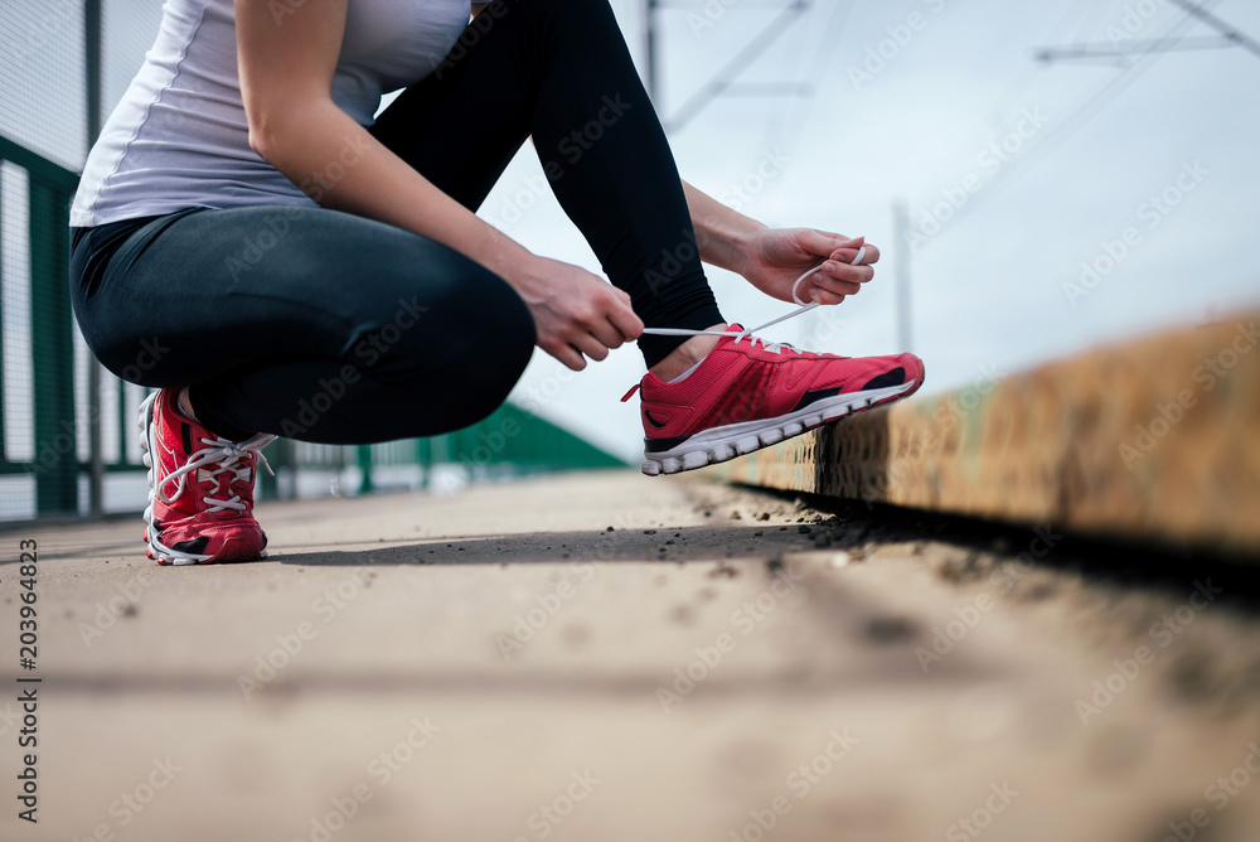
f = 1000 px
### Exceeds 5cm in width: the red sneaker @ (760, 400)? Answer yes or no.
Yes.

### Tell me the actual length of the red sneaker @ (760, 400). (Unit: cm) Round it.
Roughly 26cm.

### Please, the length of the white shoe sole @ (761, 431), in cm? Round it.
Roughly 26cm.

